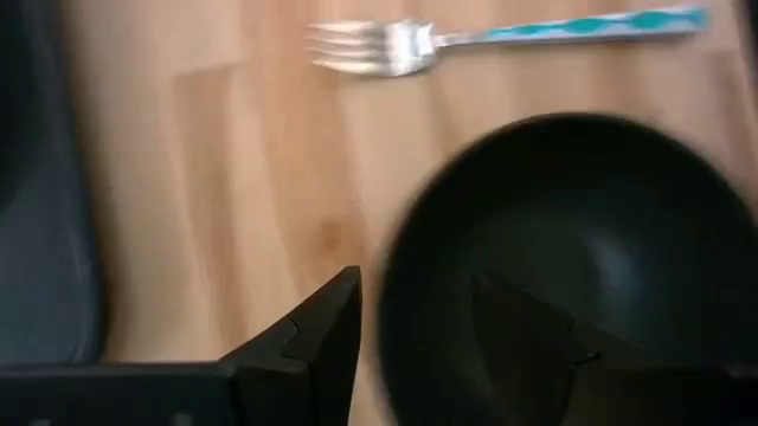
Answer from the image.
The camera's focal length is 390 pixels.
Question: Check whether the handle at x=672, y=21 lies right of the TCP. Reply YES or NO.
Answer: YES

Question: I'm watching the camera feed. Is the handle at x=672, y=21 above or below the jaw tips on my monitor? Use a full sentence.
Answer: In the picture, the handle at x=672, y=21 is above the jaw tips.

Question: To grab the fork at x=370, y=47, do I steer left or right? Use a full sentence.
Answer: To grasp the fork at x=370, y=47, the jaws have to slide left.

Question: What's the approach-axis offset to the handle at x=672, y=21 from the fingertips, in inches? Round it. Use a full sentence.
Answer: The handle at x=672, y=21 lies ahead of the gripper tips, along the gripper axis, by 5 inches.

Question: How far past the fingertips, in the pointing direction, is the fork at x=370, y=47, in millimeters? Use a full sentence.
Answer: Moving straight along its axis, the tool tip reaches the level of the fork at x=370, y=47 after 122 millimeters.

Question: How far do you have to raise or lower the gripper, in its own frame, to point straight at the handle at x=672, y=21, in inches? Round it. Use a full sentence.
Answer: The TCP, moving up or down in the gripper's own frame to center on the handle at x=672, y=21, needs to go 3 inches up.

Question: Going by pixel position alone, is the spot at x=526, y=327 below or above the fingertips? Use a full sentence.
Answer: The spot at x=526, y=327 appears below the fingertips in the image.

